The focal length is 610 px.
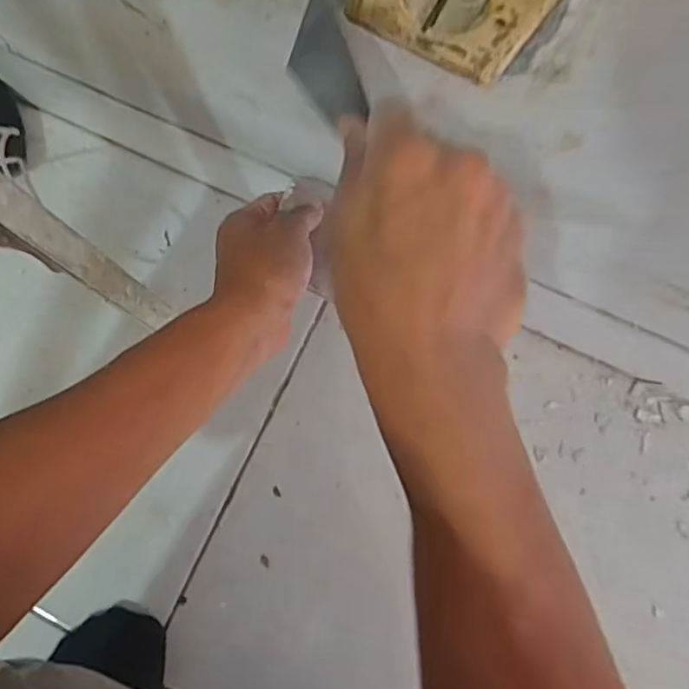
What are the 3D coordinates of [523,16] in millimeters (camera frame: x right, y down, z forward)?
(70, -134, 260)

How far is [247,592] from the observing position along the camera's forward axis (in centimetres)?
49.9

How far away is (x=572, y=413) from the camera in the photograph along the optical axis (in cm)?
57.1

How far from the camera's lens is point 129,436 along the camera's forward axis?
11.67 inches

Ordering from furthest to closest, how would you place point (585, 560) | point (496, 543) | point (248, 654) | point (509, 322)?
point (585, 560) > point (248, 654) > point (509, 322) > point (496, 543)

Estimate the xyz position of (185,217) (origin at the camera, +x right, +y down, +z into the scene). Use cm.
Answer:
(-15.2, -12.0, 55.6)

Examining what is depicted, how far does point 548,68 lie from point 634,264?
16.7 cm

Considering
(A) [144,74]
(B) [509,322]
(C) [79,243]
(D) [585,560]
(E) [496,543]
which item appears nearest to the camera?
(E) [496,543]

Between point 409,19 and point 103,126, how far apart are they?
365 mm

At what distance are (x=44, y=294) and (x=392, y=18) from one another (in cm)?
39.3

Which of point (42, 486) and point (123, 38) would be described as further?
point (123, 38)

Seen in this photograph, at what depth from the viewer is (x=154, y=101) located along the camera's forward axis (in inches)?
17.82

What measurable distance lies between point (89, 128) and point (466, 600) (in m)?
0.516

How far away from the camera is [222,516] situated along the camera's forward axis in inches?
19.98

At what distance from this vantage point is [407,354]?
0.253m

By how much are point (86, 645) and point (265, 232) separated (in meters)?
0.352

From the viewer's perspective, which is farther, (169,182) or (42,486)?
(169,182)

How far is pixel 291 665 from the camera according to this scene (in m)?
0.494

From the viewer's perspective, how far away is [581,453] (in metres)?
0.567

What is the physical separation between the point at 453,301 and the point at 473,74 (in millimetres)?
118

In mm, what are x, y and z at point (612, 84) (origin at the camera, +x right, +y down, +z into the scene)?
(116, -116, 294)

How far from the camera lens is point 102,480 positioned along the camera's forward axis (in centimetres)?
28.7

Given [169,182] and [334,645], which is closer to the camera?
[334,645]
